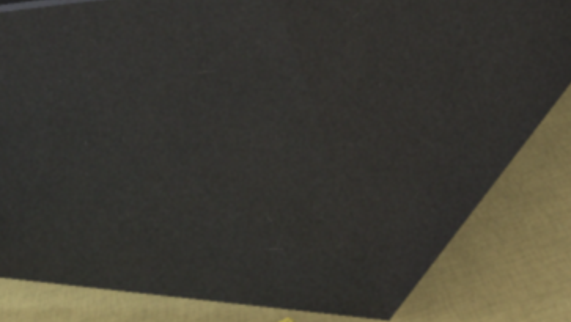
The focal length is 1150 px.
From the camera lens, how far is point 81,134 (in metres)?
0.744

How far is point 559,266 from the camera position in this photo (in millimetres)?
673

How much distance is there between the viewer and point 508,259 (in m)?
0.696

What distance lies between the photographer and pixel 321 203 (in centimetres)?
65.7

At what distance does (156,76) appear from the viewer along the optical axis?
674mm

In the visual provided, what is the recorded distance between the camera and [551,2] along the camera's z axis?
33.36 inches

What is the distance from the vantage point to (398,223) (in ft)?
2.256
